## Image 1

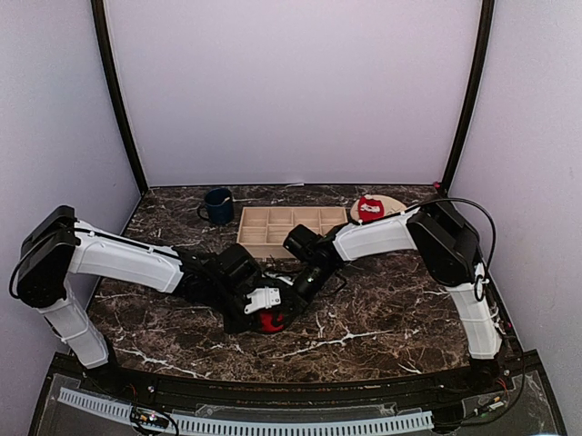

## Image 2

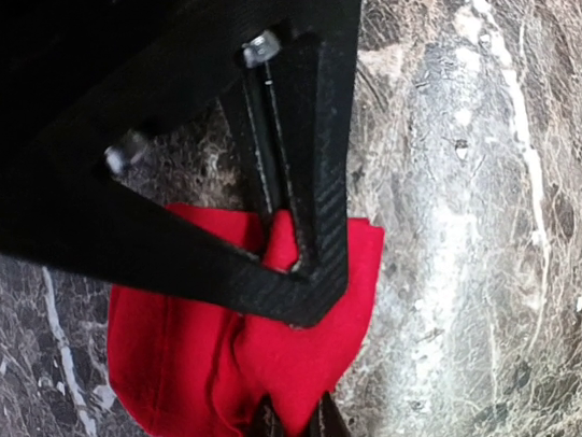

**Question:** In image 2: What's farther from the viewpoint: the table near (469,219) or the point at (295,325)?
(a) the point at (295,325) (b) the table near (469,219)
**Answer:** b

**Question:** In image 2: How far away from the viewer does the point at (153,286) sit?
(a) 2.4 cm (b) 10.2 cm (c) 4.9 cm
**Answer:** c

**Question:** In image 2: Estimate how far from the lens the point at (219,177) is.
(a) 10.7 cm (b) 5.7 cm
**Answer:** a

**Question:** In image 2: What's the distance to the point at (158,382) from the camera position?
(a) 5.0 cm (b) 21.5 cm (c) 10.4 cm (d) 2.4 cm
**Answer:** c

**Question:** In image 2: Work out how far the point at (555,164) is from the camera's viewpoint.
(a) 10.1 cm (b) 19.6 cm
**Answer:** a

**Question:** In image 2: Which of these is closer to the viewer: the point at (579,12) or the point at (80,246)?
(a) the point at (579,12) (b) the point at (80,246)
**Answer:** b

